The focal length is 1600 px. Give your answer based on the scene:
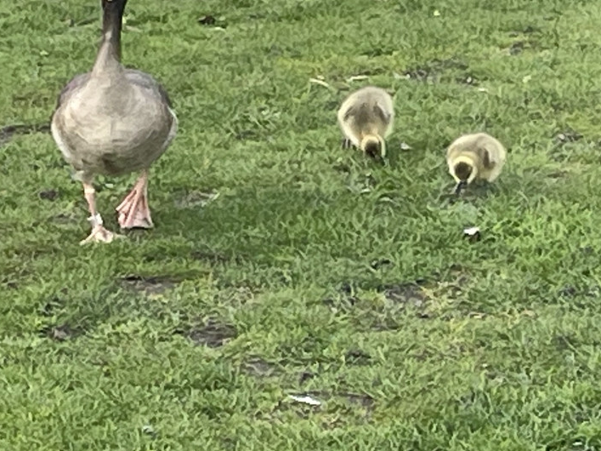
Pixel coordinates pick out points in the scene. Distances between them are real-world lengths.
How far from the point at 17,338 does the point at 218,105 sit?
2059 millimetres

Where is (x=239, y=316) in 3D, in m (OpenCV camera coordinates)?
(-0.18, 0.27, 4.83)

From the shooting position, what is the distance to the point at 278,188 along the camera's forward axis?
18.9 ft

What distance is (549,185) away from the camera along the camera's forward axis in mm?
5736

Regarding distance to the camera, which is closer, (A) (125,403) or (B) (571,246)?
(A) (125,403)

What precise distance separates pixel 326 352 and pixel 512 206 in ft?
3.88

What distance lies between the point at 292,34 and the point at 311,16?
0.32 m

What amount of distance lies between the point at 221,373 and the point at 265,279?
65 cm

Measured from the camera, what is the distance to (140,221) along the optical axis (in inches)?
214

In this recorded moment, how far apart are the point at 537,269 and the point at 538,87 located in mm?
1754

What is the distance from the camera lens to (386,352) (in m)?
4.64

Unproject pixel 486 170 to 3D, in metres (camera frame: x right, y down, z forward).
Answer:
(0.65, -0.19, 5.65)

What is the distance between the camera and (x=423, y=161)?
5.97 metres

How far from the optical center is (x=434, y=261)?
17.0 feet

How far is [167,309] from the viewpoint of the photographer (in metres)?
4.88

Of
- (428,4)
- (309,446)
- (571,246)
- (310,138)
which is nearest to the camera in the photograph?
(309,446)

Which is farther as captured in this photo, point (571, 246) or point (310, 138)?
point (310, 138)

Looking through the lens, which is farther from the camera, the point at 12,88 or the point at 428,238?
the point at 12,88

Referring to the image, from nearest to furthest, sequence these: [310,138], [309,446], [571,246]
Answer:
[309,446]
[571,246]
[310,138]

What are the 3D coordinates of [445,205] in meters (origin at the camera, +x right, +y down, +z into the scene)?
(0.50, -0.07, 5.61)

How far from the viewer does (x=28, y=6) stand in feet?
25.4

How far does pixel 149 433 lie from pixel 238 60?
3.13 metres

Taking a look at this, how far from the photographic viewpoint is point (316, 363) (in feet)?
15.1
